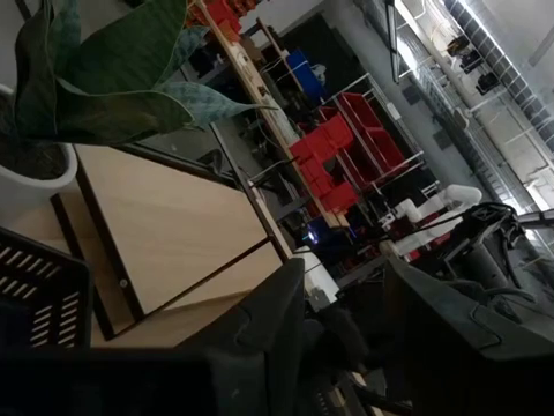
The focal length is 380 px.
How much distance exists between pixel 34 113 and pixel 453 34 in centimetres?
476.5

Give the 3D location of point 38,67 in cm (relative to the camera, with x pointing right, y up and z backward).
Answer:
(-14.5, 8.6, -24.3)

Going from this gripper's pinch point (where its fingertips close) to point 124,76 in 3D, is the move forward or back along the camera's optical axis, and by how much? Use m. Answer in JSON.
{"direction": "forward", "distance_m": 0.149}

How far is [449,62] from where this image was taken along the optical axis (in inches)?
161.20

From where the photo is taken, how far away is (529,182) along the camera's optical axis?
12.121ft

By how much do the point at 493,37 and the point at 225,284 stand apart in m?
3.832

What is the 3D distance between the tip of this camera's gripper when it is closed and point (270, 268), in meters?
0.587

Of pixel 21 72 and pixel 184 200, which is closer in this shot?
pixel 21 72

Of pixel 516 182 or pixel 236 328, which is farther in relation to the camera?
pixel 516 182

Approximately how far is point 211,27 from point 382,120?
2.476 meters

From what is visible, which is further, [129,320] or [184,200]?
[184,200]

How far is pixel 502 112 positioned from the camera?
3.840 m

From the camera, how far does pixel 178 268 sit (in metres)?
0.426

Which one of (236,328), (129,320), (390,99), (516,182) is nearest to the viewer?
(236,328)

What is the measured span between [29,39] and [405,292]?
0.269 meters

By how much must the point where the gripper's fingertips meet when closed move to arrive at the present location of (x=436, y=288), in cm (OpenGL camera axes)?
(1.4, 0.2, 2.9)

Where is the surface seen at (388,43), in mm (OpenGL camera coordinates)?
(1386, 2046, -4534)

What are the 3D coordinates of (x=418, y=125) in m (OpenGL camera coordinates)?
(1.711, 0.999, -4.381)

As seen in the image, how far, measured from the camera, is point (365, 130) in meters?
4.116

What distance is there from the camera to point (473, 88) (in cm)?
397.7

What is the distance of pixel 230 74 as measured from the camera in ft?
10.363

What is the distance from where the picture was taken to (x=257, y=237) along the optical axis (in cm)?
73.7

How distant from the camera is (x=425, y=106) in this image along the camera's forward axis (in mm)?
4409

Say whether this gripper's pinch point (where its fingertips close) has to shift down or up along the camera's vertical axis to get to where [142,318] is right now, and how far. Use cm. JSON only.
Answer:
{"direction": "down", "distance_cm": 7.7}

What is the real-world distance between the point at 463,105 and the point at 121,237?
4.521 m

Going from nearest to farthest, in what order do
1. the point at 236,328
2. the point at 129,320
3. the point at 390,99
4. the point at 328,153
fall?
the point at 236,328 < the point at 129,320 < the point at 328,153 < the point at 390,99

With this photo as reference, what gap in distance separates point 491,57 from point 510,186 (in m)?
1.409
